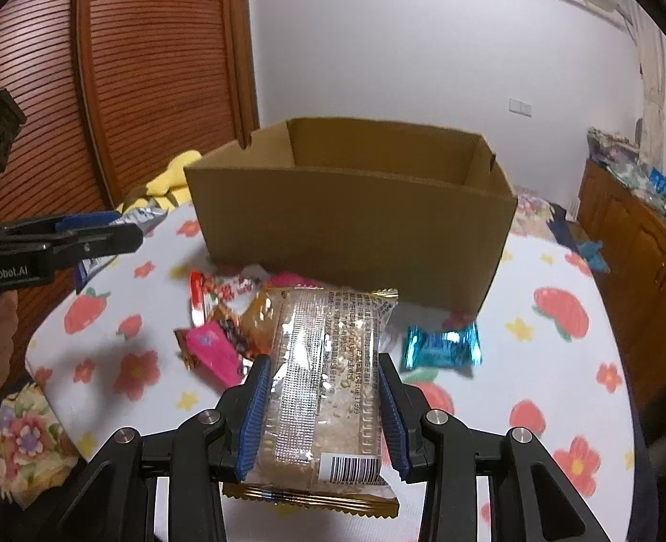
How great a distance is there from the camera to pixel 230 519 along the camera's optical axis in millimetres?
124

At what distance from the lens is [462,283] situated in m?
0.23

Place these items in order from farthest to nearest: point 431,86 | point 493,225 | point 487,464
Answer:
point 431,86 → point 493,225 → point 487,464

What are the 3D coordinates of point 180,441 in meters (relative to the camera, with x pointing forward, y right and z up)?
(0.061, -0.041, -0.045)

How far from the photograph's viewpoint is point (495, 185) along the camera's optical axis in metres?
0.23

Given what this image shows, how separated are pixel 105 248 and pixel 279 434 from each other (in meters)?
0.14

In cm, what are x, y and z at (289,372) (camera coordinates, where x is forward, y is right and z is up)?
(10.9, -1.7, -4.0)

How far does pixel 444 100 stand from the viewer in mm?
1622

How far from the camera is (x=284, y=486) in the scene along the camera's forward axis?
7.8 centimetres

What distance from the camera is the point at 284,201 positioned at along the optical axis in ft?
0.80

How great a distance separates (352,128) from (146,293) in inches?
14.28

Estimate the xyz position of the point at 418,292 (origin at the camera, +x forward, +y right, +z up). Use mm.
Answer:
(258, 78, -19)

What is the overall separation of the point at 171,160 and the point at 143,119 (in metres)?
0.20

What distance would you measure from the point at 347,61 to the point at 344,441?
219.6 cm

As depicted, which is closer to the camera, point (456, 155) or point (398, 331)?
point (398, 331)

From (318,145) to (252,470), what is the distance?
0.45m

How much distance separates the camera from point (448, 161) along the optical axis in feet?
1.25

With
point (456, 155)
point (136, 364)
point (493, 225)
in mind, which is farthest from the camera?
point (456, 155)

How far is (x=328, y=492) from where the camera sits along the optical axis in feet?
0.26

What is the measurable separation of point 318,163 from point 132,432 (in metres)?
0.45

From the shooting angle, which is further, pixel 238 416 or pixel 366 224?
pixel 366 224

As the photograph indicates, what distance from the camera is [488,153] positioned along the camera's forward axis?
0.925ft

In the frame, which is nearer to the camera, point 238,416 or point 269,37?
point 238,416
